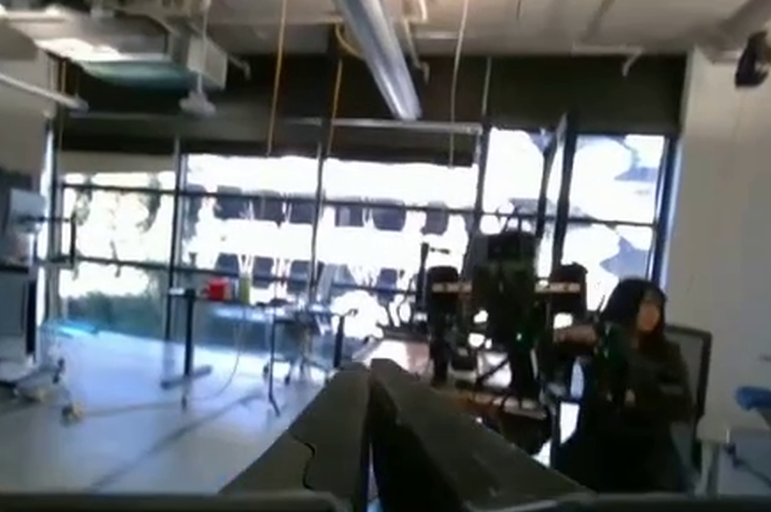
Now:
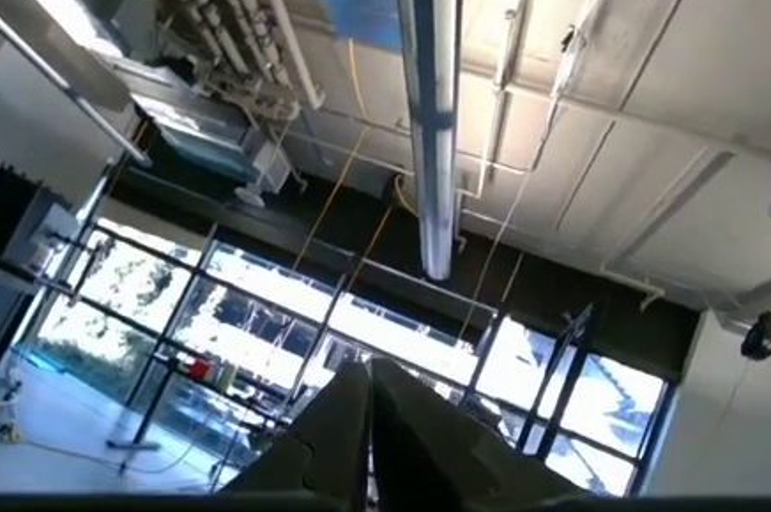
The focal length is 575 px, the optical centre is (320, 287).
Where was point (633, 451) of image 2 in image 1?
[649, 216]
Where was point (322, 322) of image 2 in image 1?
[316, 197]
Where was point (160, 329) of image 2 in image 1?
[166, 259]
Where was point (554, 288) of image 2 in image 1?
[531, 84]
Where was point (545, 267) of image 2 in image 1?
[516, 64]
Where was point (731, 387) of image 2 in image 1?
[732, 120]
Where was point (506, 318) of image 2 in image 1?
[493, 129]
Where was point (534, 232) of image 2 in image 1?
[495, 31]
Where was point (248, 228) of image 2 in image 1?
[209, 131]
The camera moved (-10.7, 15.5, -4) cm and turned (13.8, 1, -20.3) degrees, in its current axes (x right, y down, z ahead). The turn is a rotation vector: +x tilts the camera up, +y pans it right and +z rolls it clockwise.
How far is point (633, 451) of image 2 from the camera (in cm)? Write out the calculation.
Match in image 1: (649, 216)
Lens distortion: small
Corrected for the turn = (649, 216) rotated by (-13.8, -1, 20.3) degrees = (623, 471)
Shift in y = 471 - 451 = 20 px
Pixels from centre = 471 - 287 = 184 px
Depth = (focal length · move down - pixels from centre · move ahead) / shift = (575 · 15.5 - 184 · (-4)) / 20 = (8912.5 - (-736)) / 20 = 9648.5 / 20 = 482.4 cm
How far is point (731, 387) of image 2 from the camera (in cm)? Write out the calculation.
Match in image 1: (732, 120)
Lens distortion: small
Corrected for the turn = (732, 120) rotated by (-13.8, -1, 20.3) degrees = (721, 407)
Shift in y = 407 - 387 = 20 px
Pixels from centre = 407 - 287 = 120 px
Depth = (focal length · move down - pixels from centre · move ahead) / shift = (575 · 15.5 - 120 · (-4)) / 20 = (8912.5 - (-480)) / 20 = 9392.5 / 20 = 469.6 cm
